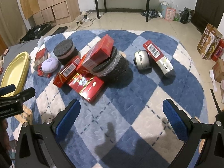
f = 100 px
Query: how far away is the silver tin at pixel (142, 60) from the dark round cushion at pixel (113, 64)
Give it in cm. Digits only.
Result: 7.4
Query: hey which is further back, the dark round cushion at pixel (113, 64) or the silver tin at pixel (142, 60)
Result: silver tin
Query: Okay, and how long is the silver tin at pixel (142, 60), in cm? Digits only.
Result: 5.1
